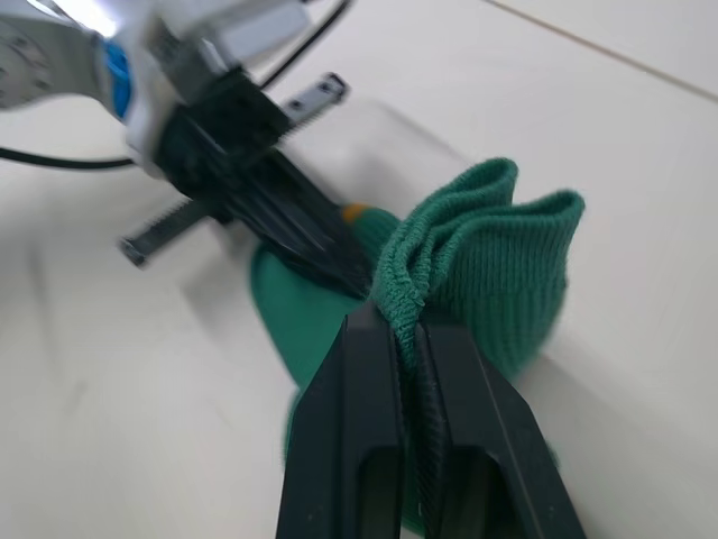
Question: Please determine whether the surface at 203,145 is closer to the camera than the surface at 355,313. Answer in JSON.
Answer: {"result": false}

Question: How far is the surface at 531,247 from me, looking through this camera in millimeters? Answer in JSON.
Answer: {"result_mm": 102}

Question: The surface at 481,298 — depth in millimeters? Answer in JSON.
Answer: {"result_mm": 101}

Question: The surface at 440,389 or the surface at 436,284, which one's closer? Answer in JSON.
Answer: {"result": "surface at 440,389"}

